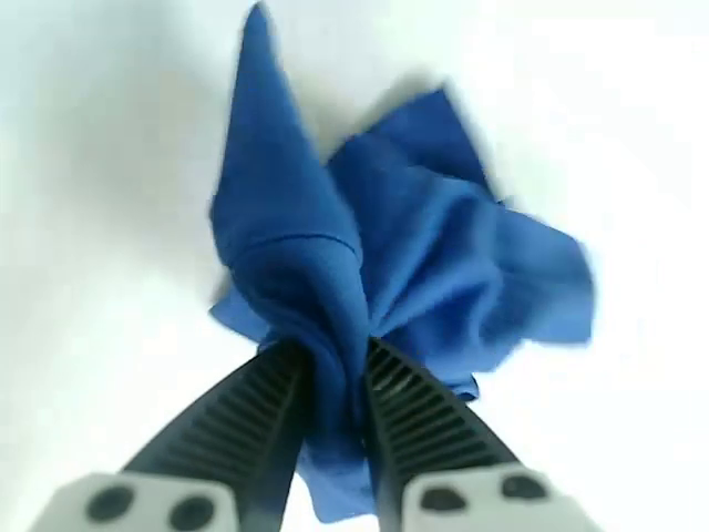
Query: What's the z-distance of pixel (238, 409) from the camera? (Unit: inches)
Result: 4 in
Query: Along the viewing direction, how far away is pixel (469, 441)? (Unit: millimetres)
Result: 94 mm
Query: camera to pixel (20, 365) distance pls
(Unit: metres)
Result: 0.23 m
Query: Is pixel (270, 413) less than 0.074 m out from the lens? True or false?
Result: false
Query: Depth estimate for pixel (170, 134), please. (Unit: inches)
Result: 9 in
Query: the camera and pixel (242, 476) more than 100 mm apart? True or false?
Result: false
